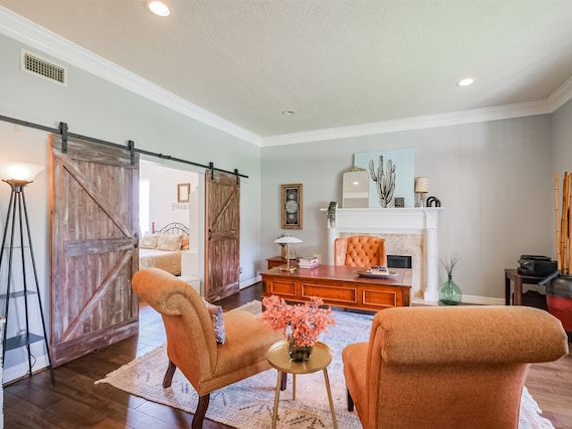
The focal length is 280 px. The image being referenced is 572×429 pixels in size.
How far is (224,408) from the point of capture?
1.98 meters

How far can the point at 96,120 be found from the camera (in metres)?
2.99

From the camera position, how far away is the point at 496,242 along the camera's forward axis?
416cm

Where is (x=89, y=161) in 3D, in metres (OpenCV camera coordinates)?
(-1.95, -0.53, 2.88)

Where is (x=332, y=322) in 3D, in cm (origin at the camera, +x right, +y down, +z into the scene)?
(27, 63, 166)

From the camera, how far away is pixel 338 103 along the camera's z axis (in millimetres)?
4051

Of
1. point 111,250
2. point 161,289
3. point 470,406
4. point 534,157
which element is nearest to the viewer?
point 470,406

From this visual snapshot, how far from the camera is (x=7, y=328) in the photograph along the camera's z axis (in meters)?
2.34

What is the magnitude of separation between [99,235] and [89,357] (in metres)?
1.17

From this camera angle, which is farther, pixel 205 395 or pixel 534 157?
pixel 534 157

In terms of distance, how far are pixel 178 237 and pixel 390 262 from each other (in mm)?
4442

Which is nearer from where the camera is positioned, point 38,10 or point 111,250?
point 38,10

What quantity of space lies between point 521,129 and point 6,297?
243 inches

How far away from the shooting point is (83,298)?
2.83 metres

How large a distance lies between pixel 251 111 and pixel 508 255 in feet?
14.4

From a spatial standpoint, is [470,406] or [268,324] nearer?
[470,406]

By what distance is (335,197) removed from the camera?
5265 mm

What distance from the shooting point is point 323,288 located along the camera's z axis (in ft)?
10.3

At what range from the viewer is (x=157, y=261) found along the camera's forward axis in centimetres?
550

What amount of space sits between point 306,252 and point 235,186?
1.82 metres

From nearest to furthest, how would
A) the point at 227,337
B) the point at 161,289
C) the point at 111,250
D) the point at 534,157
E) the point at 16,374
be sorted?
1. the point at 161,289
2. the point at 227,337
3. the point at 16,374
4. the point at 111,250
5. the point at 534,157

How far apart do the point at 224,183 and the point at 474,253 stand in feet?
13.5

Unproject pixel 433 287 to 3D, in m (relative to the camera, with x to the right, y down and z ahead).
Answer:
(2.29, 1.14, 4.33)
